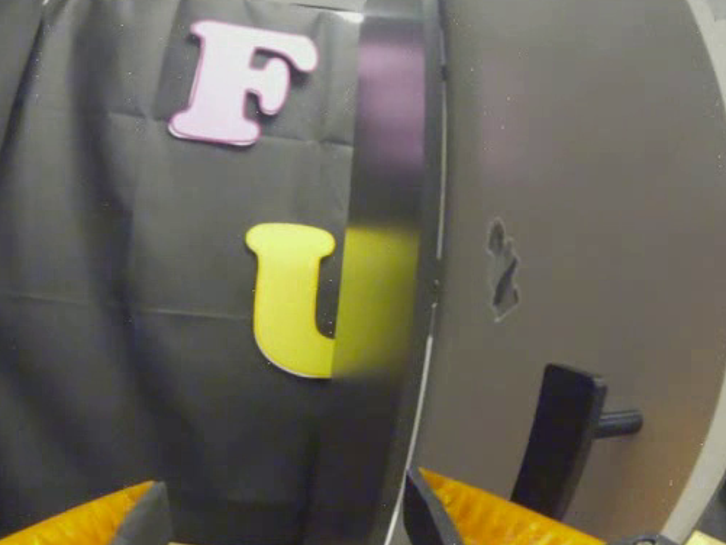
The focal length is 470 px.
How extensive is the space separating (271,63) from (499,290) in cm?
88.6

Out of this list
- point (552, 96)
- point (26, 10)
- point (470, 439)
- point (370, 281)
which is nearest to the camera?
point (552, 96)

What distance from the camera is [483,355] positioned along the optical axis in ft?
0.968

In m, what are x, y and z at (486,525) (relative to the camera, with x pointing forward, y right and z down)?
(0.110, 0.038, 0.080)

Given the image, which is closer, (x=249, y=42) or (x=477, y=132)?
(x=477, y=132)

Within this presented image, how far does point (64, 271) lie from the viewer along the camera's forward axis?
28.56 inches

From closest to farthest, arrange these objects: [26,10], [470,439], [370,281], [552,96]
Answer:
[552,96] → [470,439] → [370,281] → [26,10]

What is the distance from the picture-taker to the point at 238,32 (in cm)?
90.9

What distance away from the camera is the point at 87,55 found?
783mm

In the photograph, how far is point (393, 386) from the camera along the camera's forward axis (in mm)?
374

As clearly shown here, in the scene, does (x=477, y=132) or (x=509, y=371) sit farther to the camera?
(x=477, y=132)

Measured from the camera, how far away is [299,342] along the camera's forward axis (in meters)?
0.867

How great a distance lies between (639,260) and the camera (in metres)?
0.170

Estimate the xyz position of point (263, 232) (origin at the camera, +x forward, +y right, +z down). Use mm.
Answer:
(864, -190, -86)

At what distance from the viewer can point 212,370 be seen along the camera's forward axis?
81.7 cm

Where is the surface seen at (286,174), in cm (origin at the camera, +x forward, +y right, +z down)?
(91.4, -15.3, -22.6)

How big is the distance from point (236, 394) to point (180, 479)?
23.1 cm

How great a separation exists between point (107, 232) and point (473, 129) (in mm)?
717

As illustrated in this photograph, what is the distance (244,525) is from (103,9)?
1370 mm

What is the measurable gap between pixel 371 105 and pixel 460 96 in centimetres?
21.2

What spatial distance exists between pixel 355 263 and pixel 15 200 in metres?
0.677

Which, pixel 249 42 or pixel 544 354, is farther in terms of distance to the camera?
pixel 249 42

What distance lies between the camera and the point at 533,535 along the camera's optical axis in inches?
3.97
